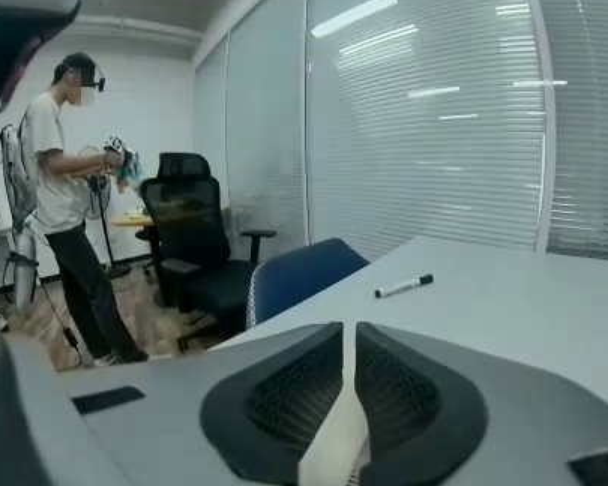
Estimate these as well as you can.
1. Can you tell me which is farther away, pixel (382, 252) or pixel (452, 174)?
Pixel (382, 252).
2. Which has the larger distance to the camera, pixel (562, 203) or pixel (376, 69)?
Pixel (376, 69).
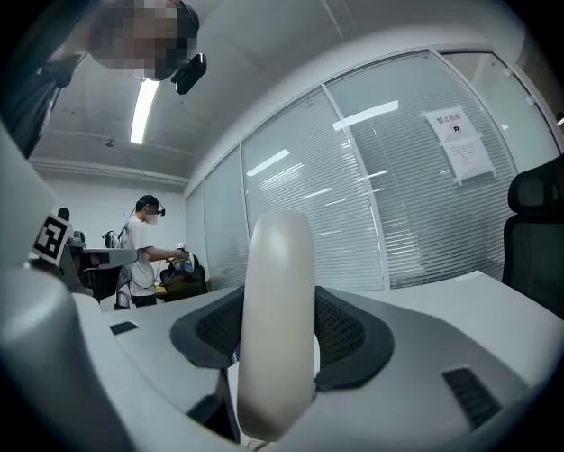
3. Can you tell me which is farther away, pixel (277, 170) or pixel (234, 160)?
Pixel (234, 160).
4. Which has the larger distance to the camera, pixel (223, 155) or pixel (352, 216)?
Pixel (223, 155).
